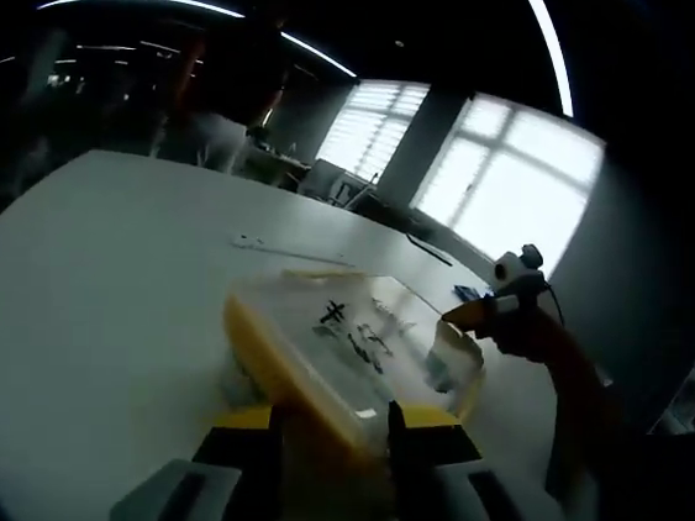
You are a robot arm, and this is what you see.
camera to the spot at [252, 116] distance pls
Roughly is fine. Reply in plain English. Maybe 1.1 m.
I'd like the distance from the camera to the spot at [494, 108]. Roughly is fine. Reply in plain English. It's 2.2 m away.
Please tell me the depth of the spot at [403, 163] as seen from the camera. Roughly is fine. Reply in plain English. 3.0 m, roughly.
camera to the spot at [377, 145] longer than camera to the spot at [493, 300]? yep
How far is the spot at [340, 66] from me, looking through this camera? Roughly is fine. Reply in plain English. Estimated at 3.5 m.
